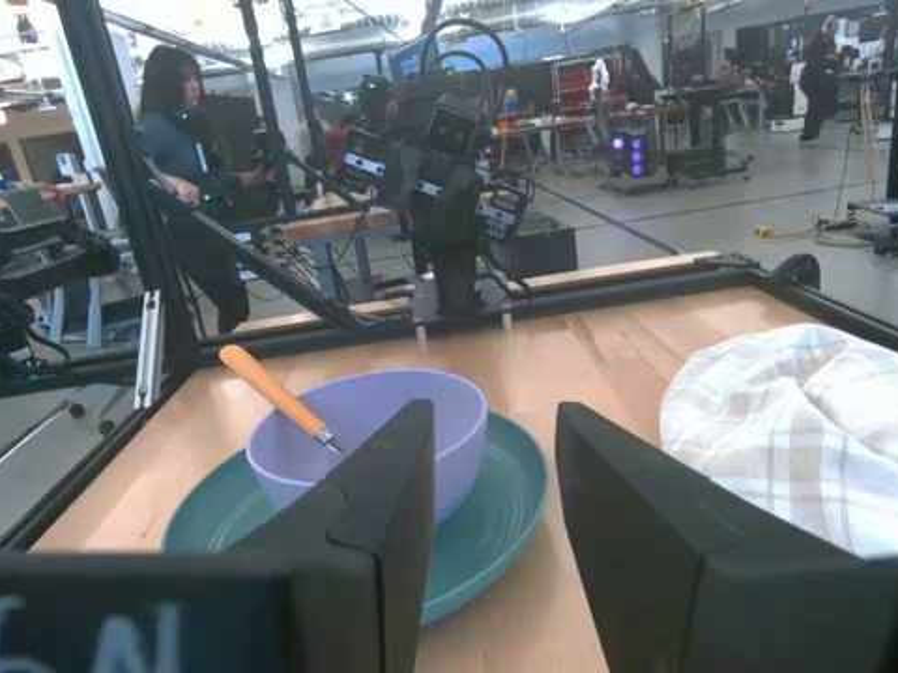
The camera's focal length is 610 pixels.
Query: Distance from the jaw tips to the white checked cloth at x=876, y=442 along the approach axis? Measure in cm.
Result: The approach depth from the fingertips to the white checked cloth at x=876, y=442 is about 20.1 centimetres.
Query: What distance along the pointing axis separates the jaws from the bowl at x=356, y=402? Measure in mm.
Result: The along-axis distance from the fingertips to the bowl at x=356, y=402 works out to 302 millimetres.
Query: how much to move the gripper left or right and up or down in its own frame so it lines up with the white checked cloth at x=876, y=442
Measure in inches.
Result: The sideways and vertical offset from the gripper's axis to the white checked cloth at x=876, y=442 is 9.2 inches right and 4.7 inches down.
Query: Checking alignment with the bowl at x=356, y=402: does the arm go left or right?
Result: The bowl at x=356, y=402 lies to the gripper's left.
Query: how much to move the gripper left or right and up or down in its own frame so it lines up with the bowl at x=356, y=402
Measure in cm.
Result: In the end effector's frame, pointing the fingers straight at the bowl at x=356, y=402 calls for a shift of 7.4 centimetres left and 14.5 centimetres down.
